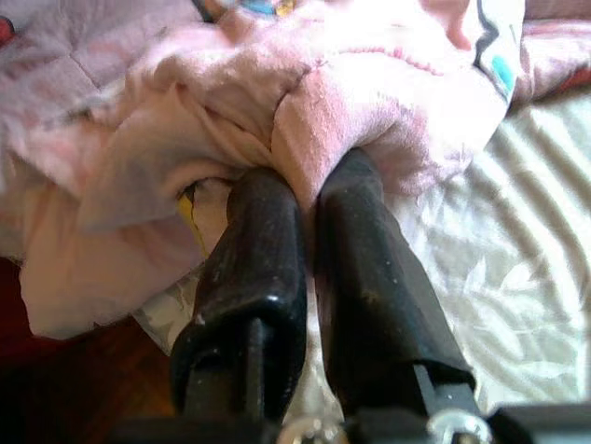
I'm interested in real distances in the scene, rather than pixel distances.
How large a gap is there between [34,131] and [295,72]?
316mm

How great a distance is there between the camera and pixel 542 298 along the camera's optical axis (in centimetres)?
26.0

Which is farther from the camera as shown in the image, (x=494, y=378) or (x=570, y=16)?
(x=570, y=16)

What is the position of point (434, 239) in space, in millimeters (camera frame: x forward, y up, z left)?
(285, -13, -106)

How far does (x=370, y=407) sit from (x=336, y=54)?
7.6 centimetres

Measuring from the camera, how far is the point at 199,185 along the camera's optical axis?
99 millimetres

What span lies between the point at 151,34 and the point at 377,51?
0.308m

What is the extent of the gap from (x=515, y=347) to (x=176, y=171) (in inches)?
9.91

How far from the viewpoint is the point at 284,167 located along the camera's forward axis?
73mm

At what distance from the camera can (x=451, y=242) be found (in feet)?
0.929

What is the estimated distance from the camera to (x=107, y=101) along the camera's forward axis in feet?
0.912

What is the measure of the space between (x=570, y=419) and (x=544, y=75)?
1.186 ft

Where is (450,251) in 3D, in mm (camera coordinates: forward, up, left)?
(280, -22, -116)

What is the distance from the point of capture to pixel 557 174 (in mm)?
303

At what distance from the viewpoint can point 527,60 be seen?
1.057 ft

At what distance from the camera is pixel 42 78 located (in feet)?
1.019

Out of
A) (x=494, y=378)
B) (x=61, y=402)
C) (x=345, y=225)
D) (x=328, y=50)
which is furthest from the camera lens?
(x=61, y=402)

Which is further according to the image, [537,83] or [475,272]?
[537,83]

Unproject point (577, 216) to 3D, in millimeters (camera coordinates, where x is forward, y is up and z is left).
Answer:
(285, 4, -217)

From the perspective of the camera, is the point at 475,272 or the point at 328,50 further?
the point at 475,272

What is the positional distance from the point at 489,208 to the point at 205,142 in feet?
0.883

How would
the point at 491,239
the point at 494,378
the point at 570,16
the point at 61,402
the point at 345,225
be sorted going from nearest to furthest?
the point at 345,225 < the point at 494,378 < the point at 491,239 < the point at 570,16 < the point at 61,402

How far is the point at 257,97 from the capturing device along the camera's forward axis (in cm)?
8.2
